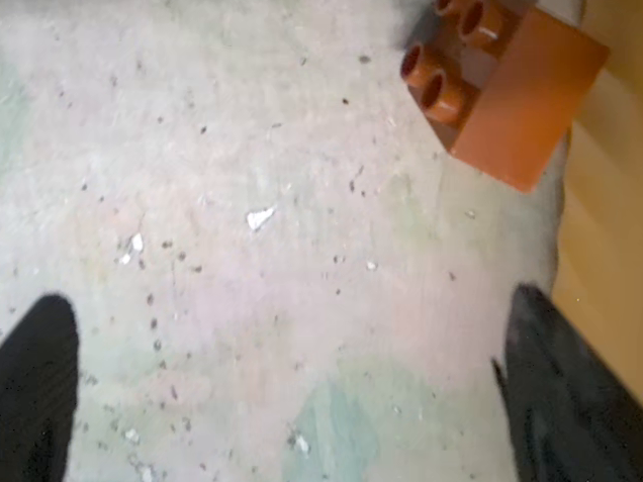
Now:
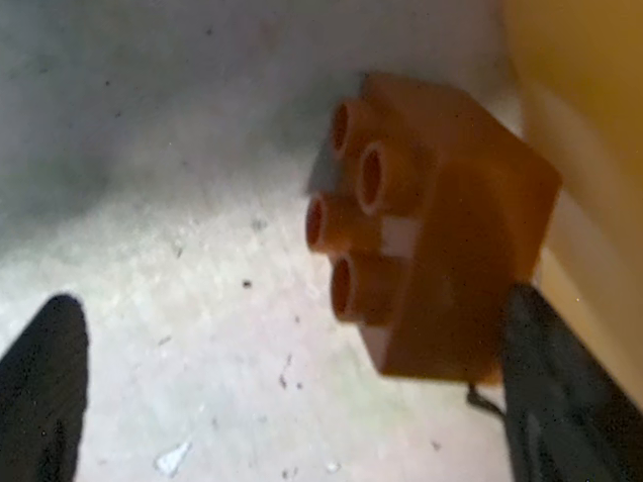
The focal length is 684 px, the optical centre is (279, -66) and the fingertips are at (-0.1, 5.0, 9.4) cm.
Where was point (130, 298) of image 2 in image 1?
[261, 86]
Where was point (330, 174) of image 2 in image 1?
[431, 28]
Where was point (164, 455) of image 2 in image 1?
[254, 213]
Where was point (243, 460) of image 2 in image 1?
[308, 237]
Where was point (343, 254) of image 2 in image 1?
[437, 74]
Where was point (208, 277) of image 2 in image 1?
[319, 87]
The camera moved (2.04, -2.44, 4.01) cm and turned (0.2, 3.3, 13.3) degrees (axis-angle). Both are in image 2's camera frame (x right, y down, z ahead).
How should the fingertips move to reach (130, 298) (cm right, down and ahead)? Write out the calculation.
Match in image 1: (261, 86)
Lens distortion: small
With the camera's turn undone = (261, 86) rotated by (-0.2, -3.3, -13.3) degrees = (258, 93)
Parallax in y = 93 - 298 = -205 px
Pixels from centre = 93 - (-66) = 159 px
Depth = (focal length * move down - pixels from centre * move ahead) / parallax = (684 * (-2.44) - 159 * 4.01) / (-205) = (-1668.96 - 637.59) / (-205) = -2306.55 / (-205) = 11.3 cm
Right of the camera ~ -2.5 cm
Down from the camera ~ 5.6 cm
From the fingertips = (right, down, depth) - fingertips = (-2.5, 5.6, 11.3) - (-0.1, 5.0, 9.4) = (-2.4, 0.6, 1.9) cm
Between the fingers? maybe
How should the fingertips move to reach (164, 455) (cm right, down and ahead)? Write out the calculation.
Match in image 1: (254, 213)
Lens distortion: small
With the camera's turn undone = (254, 213) rotated by (-0.2, -3.3, -13.3) degrees = (280, 219)
Parallax in y = 219 - 455 = -236 px
Pixels from centre = 219 - (-66) = 285 px
Depth = (focal length * move down - pixels from centre * move ahead) / parallax = (684 * (-2.44) - 285 * 4.01) / (-236) = (-1668.96 - 1142.85) / (-236) = -2811.81 / (-236) = 11.9 cm
Right of the camera ~ -2.0 cm
Down from the camera ~ 8.5 cm
From the fingertips = (right, down, depth) - fingertips = (-2.0, 8.5, 11.9) - (-0.1, 5.0, 9.4) = (-1.9, 3.5, 2.5) cm
Between the fingers? no
